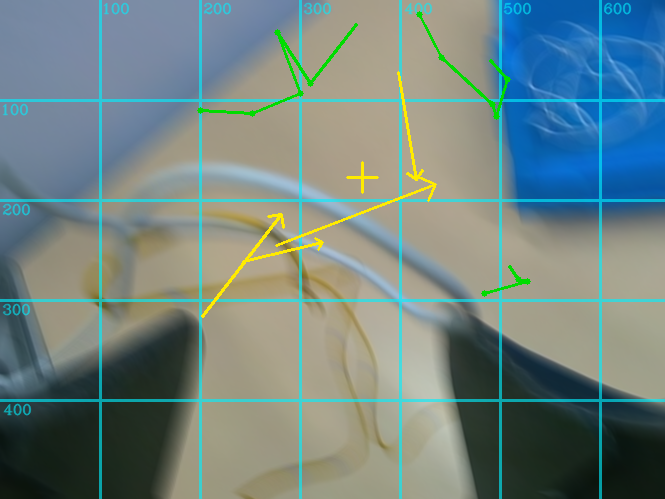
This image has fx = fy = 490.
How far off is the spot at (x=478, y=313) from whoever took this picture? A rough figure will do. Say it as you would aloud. Three hundred sixteen millimetres
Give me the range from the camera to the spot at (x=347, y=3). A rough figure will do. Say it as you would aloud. Six hundred nineteen millimetres
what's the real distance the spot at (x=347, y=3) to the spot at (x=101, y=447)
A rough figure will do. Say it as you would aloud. Six hundred thirty-seven millimetres
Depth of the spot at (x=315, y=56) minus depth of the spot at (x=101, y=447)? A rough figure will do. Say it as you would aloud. Four hundred eighty-seven millimetres
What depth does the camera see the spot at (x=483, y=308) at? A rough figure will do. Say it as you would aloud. Three hundred seventeen millimetres
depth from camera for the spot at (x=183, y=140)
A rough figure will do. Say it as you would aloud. Five hundred eighty-one millimetres
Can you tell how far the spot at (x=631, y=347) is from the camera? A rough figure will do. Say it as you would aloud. Two hundred seventy millimetres
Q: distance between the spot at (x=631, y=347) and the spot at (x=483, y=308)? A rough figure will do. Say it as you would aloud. Eighty-six millimetres
